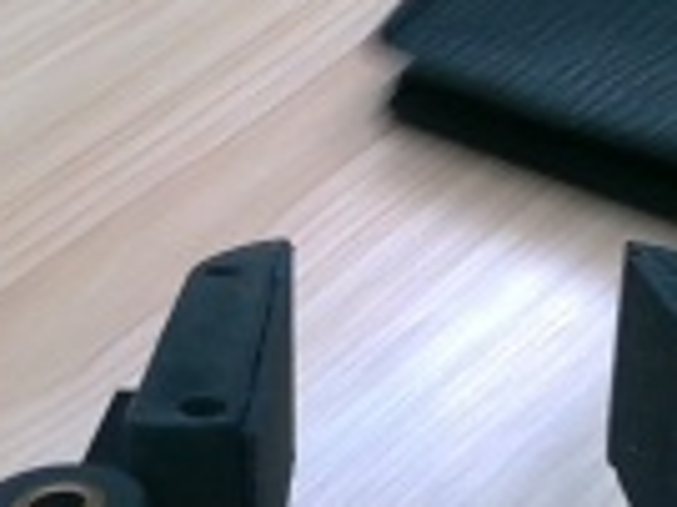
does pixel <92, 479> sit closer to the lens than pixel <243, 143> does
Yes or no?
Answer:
yes
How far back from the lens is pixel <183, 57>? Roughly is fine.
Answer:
0.20 m
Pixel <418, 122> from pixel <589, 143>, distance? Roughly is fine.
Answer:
0.03 m
